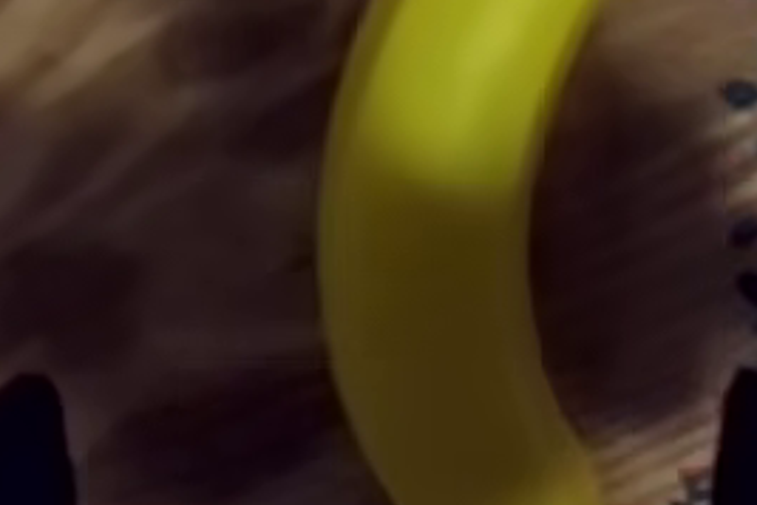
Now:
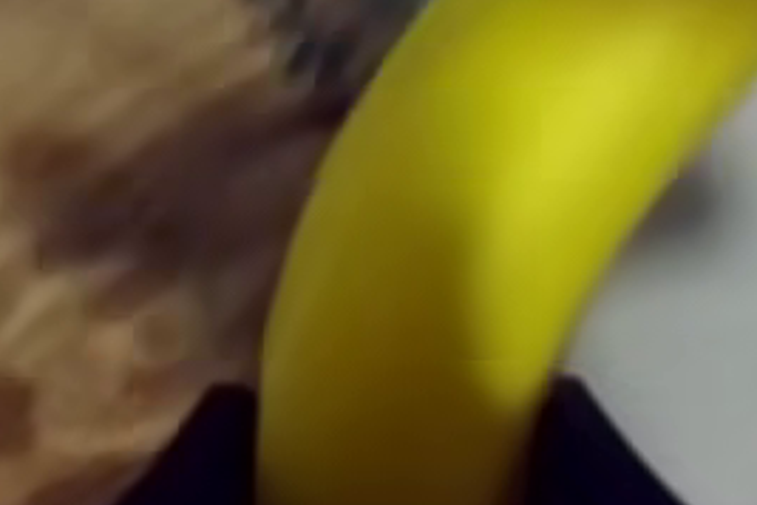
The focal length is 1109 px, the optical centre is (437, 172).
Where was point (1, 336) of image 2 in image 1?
[93, 184]
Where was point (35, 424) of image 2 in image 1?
[139, 321]
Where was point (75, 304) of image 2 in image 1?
[222, 136]
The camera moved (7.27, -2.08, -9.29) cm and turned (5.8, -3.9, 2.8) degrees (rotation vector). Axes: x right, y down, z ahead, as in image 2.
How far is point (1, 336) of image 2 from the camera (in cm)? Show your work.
Same point in image 1: (93, 184)
Lens distortion: too large to triangulate
Depth ≈ 28.4 cm
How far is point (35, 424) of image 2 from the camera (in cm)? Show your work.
Same point in image 1: (139, 321)
Lens distortion: too large to triangulate
Depth ≈ 28.7 cm
